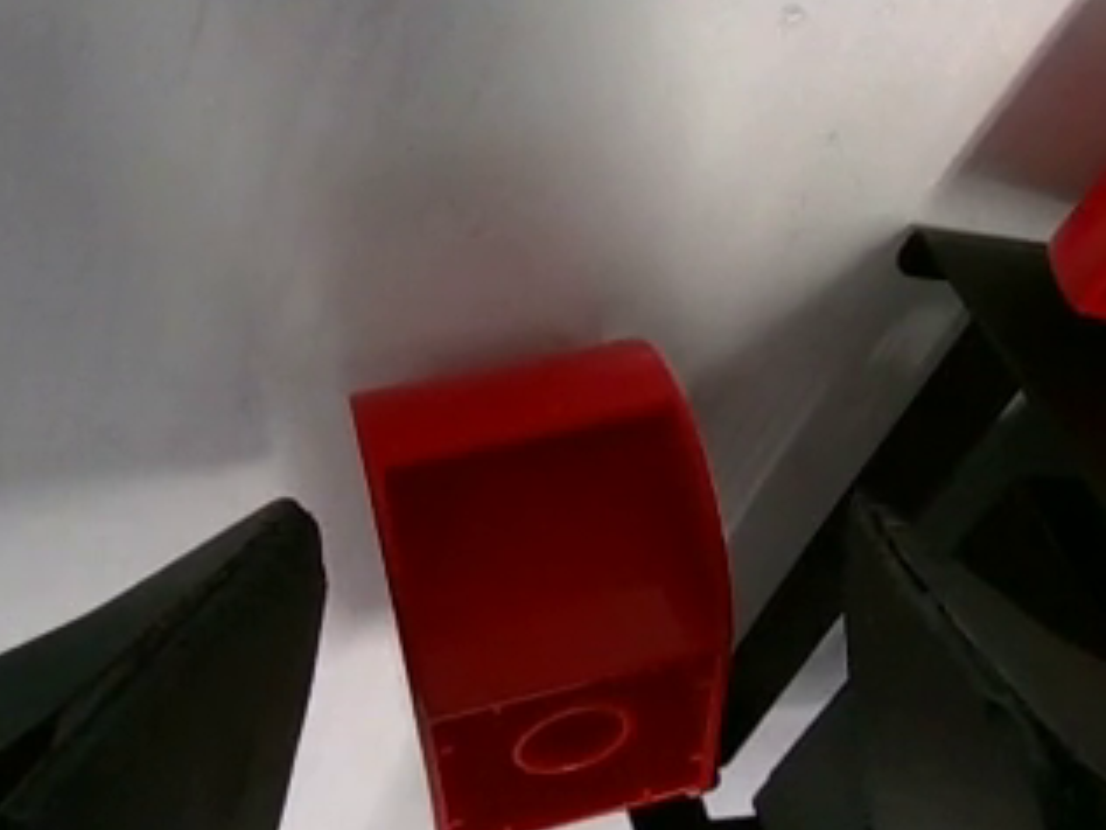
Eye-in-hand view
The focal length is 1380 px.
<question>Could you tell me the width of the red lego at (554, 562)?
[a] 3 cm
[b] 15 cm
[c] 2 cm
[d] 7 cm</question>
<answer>[a] 3 cm</answer>
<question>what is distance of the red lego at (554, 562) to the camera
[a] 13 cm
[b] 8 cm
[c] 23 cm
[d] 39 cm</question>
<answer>[a] 13 cm</answer>
